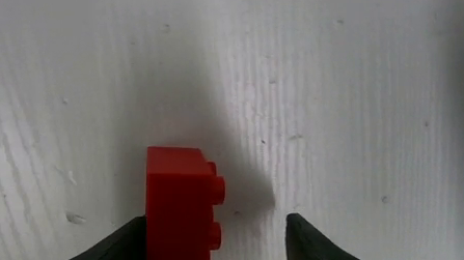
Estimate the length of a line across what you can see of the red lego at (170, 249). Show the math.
Physical span ≈ 1.9 cm
Endpoints: (146, 249), (208, 250)
Span in the image = sqrt((208 - 146)^2 + (250 - 249)^2) = 62 px
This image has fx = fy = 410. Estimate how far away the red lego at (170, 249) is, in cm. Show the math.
Distance = focal length * physical span / span in the image = 410 * 1.9 / 62 = 12.6 cm
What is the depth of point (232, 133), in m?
0.151
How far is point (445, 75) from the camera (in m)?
0.160
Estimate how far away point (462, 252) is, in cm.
18.9
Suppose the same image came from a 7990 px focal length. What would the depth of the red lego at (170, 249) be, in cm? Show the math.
Distance = focal length * physical span / span in the image = 7990 * 1.9 / 62 = 244.9 cm
